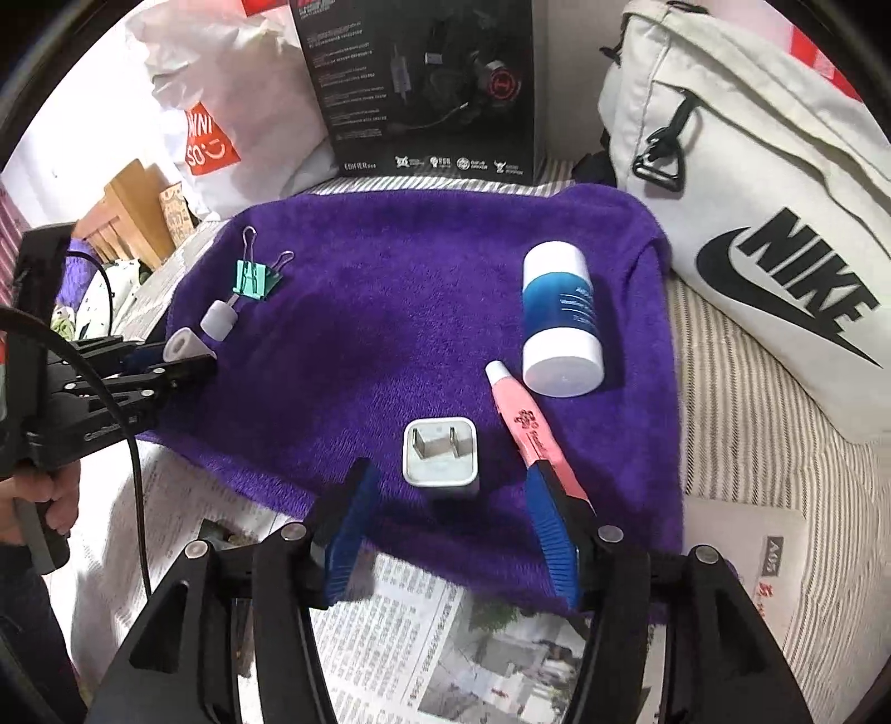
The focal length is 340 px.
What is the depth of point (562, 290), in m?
0.146
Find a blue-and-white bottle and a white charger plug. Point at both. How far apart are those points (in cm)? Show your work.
Blue-and-white bottle: pixel (561, 321), depth: about 13.8 cm
White charger plug: pixel (441, 453), depth: about 12.2 cm
Difference in the image plane: about 7.1 cm
Depth difference = 13.8 - 12.2 = 1.6 cm
Straight-line distance = sqrt(difference in the image plane^2 + depth difference^2) = sqrt(7.1^2 + 1.6^2) = 7.3 cm
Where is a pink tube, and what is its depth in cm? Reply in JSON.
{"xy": [529, 429], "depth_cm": 13.9}
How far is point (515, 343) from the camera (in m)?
0.175
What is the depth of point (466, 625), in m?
0.115
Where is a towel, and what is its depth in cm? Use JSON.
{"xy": [390, 334], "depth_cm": 18.8}
